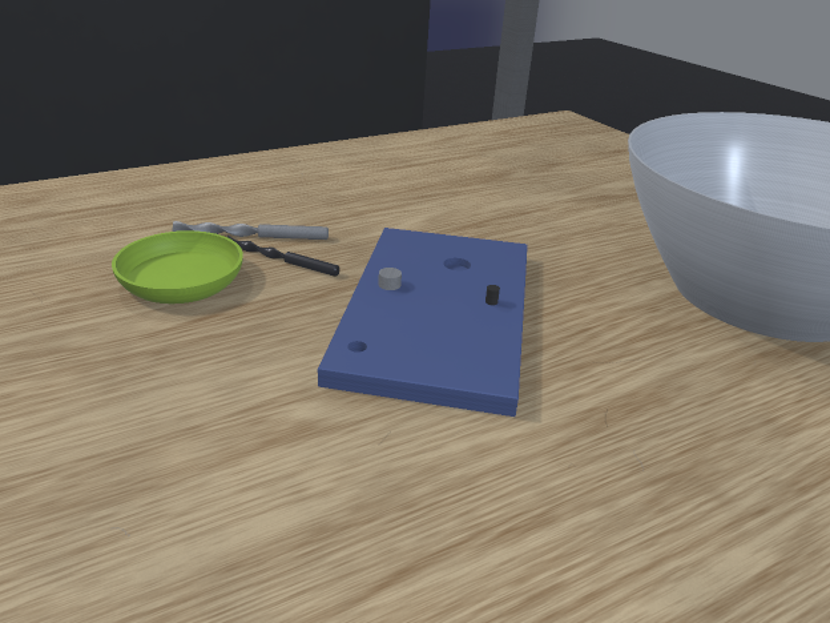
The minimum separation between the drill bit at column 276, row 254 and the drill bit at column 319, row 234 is 0.7 cm.
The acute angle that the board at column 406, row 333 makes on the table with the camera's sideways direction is 81°.
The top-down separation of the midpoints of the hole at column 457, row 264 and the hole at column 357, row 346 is 9.0 cm.
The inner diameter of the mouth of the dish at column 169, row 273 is 5.9 cm.
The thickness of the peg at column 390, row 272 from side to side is 1.1 cm.
